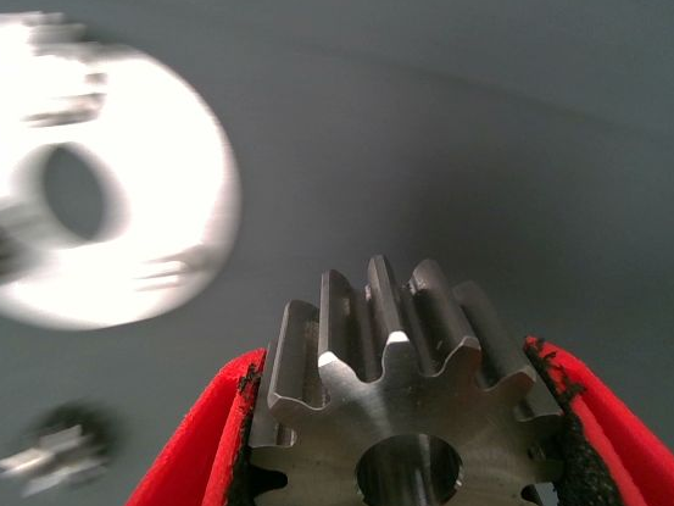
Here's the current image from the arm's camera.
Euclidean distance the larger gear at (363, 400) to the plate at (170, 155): 175 mm
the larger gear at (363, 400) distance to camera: 70 mm
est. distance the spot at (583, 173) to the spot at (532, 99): 46 mm
